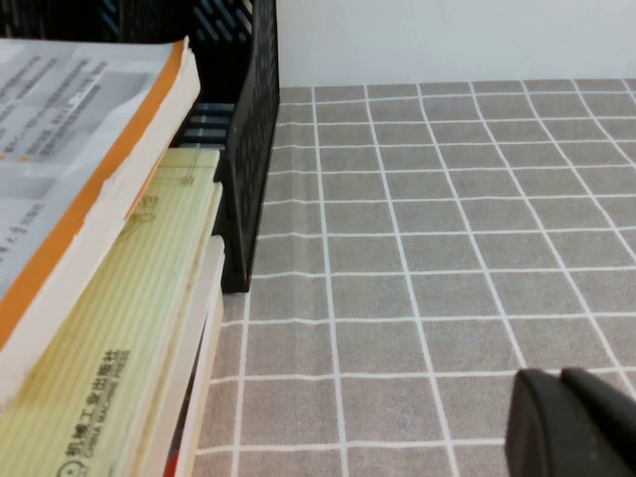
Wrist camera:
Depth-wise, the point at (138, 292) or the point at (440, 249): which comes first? The point at (138, 292).
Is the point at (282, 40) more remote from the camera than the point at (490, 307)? Yes.
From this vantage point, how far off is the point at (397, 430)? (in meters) ~0.293 m.
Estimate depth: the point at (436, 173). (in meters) ~0.470 m.
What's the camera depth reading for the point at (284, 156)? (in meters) ~0.487 m.
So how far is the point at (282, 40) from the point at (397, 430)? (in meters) ~0.387 m.
